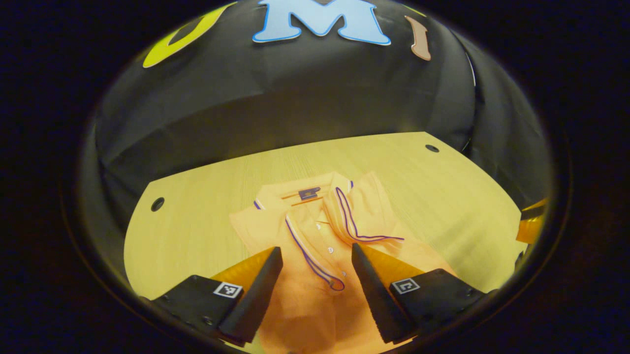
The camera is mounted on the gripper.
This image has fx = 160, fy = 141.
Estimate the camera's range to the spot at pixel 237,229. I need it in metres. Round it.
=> About 0.23 metres from the camera.
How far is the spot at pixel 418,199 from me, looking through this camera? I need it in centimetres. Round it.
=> Approximately 25 centimetres.
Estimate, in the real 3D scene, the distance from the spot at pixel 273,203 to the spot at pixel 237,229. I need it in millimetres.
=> My estimate is 82 millimetres.
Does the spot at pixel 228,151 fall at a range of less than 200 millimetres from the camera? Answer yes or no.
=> No
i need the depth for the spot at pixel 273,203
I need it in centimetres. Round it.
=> About 27 centimetres.
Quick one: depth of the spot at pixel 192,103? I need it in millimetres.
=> It's roughly 280 millimetres from the lens.
